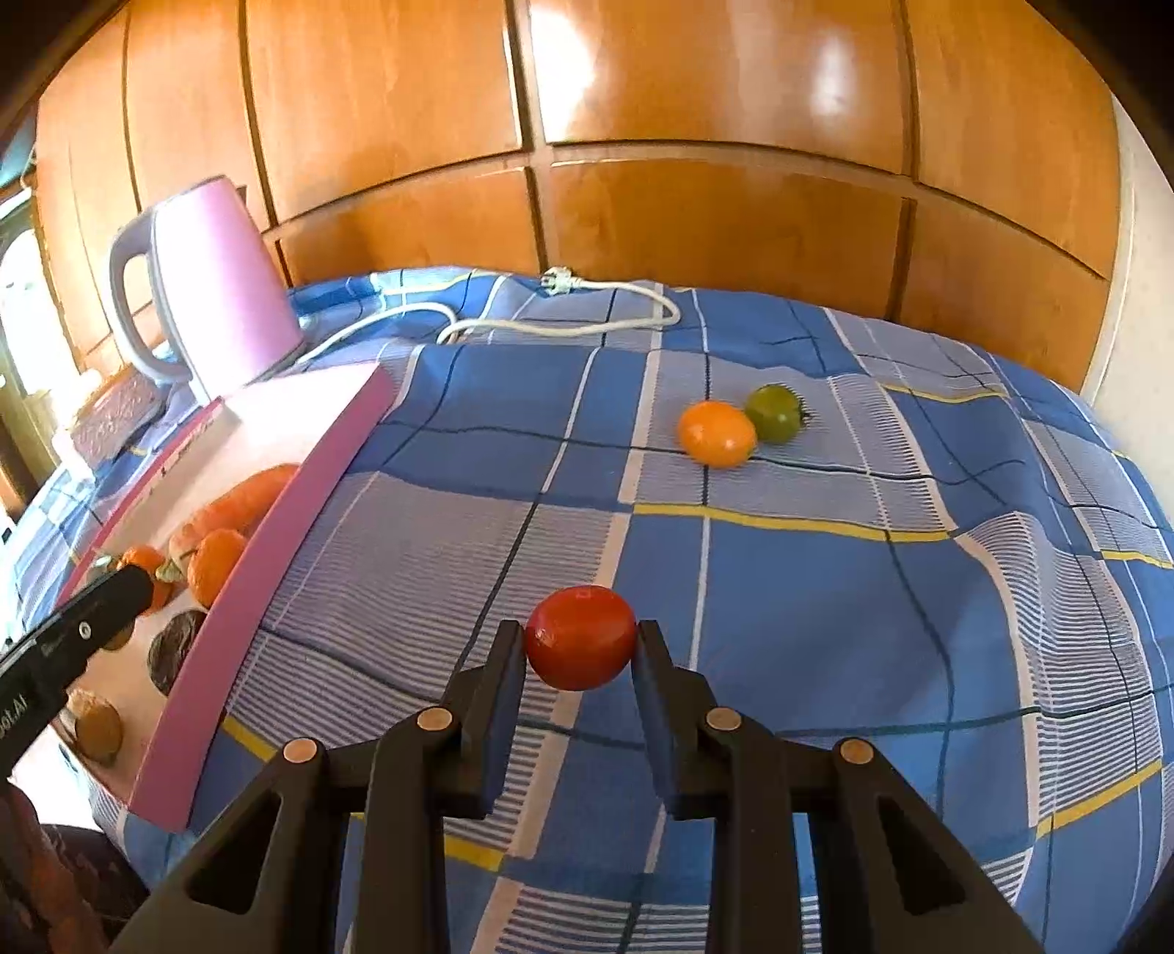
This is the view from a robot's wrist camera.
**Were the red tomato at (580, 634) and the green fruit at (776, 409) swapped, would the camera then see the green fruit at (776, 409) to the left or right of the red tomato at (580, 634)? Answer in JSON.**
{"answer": "left"}

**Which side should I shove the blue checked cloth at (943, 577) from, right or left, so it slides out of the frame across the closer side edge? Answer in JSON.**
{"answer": "left"}

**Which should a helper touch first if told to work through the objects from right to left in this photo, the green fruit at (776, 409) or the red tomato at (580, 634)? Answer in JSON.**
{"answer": "the green fruit"}

